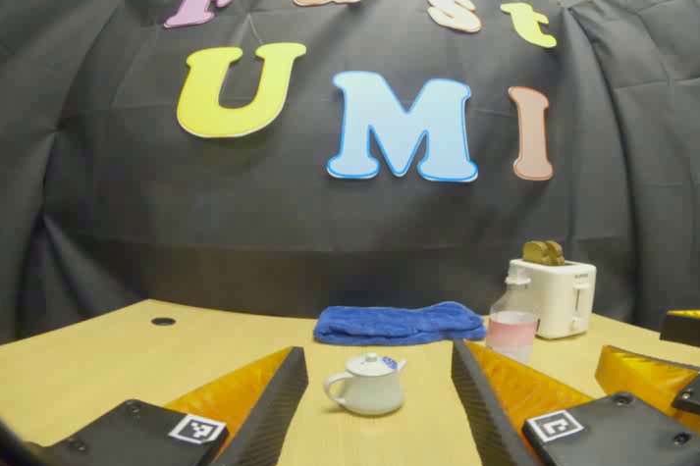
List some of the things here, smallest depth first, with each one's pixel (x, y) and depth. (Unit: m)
- white teapot: [374, 388]; 0.304 m
- clear plastic bottle: [513, 322]; 0.322 m
- white toaster: [562, 296]; 0.506 m
- blue towel: [340, 325]; 0.571 m
- yellow letter U: [199, 112]; 0.684 m
- blue letter M: [370, 105]; 0.762 m
- brown letter I: [532, 163]; 0.811 m

